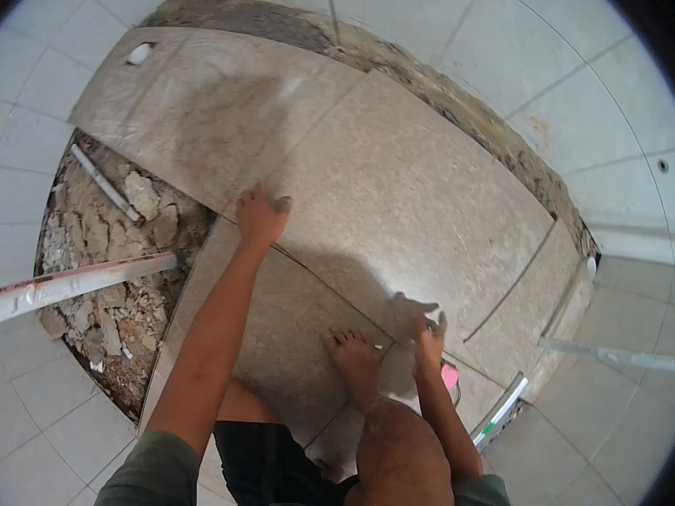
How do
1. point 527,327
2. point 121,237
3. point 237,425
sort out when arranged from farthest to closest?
1. point 121,237
2. point 527,327
3. point 237,425

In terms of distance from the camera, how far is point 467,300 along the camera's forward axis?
22.67 inches

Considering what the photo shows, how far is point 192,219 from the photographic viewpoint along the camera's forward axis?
69.6cm

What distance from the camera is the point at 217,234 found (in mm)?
570

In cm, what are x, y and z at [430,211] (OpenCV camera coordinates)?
(21.0, -9.5, 55.8)

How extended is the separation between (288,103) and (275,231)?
0.336m

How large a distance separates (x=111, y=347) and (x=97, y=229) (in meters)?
0.505

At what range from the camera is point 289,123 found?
0.545 m

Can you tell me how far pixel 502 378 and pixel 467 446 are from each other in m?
0.398

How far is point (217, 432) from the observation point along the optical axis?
438 millimetres

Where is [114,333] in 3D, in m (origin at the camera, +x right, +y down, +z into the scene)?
(-0.886, 0.308, 0.712)

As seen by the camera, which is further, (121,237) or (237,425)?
(121,237)

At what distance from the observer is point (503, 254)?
0.574 meters

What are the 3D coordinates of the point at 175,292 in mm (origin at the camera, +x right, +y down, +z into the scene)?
(-503, 118, 688)

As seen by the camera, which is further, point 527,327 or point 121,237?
point 121,237

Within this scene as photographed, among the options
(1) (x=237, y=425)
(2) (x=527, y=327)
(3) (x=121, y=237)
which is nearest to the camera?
(1) (x=237, y=425)

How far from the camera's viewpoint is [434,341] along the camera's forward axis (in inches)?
16.72

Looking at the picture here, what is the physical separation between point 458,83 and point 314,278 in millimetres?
710

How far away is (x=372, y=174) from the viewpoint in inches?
21.70

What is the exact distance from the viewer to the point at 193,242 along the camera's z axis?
2.246 feet

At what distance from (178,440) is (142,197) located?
0.777 meters

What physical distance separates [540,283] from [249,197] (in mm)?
784
